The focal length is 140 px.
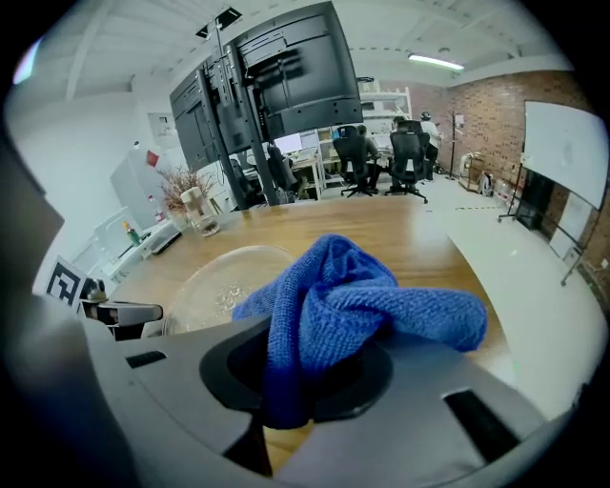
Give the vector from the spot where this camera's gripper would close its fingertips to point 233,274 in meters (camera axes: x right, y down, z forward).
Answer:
(-0.120, 0.006, 0.142)

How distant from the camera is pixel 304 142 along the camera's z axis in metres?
2.313

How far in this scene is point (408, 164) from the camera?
1.567 metres

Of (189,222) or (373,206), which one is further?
(189,222)

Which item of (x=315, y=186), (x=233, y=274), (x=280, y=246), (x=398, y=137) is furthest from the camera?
(x=315, y=186)

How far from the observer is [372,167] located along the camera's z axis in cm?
200.4

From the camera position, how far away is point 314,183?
2443 mm

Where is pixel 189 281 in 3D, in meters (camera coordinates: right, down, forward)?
(-0.240, 0.084, 0.257)

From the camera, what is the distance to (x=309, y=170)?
229.6 cm

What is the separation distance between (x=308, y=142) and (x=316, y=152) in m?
0.253

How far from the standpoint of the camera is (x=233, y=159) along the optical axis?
84.55 inches

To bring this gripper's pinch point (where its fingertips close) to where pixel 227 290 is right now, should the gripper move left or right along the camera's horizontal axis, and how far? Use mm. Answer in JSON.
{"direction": "left", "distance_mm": 117}

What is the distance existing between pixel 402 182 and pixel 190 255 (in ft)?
7.724

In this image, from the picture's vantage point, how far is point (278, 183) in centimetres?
187.1

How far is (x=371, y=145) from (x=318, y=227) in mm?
2287

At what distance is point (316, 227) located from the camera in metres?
0.328

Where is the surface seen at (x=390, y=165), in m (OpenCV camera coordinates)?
(1.366, -1.189, 1.863)

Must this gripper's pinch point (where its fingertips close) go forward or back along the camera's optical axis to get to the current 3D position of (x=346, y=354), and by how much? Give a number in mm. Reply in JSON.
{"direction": "back", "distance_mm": 35}

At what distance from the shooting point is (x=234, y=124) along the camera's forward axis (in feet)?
1.875

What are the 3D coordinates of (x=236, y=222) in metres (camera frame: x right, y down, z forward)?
(-0.228, -0.070, 0.479)

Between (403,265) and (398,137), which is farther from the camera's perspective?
(398,137)

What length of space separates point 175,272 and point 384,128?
3.800 metres

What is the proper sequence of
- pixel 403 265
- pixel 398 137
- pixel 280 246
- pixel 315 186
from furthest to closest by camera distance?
1. pixel 315 186
2. pixel 398 137
3. pixel 280 246
4. pixel 403 265

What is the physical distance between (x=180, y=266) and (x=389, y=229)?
0.523 meters

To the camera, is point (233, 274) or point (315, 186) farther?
point (315, 186)

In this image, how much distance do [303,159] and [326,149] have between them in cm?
91.2

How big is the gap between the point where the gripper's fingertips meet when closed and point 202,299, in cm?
20.0
